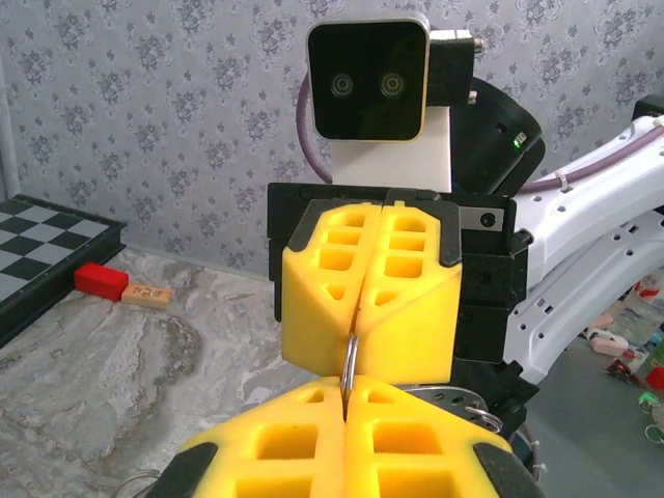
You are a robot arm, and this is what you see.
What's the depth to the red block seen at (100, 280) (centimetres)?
54.0 centimetres
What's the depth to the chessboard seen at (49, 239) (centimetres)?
56.6 centimetres
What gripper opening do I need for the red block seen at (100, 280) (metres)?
0.039 metres
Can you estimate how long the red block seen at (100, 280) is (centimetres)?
6.7 centimetres
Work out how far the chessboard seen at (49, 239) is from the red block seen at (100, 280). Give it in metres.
0.108 metres
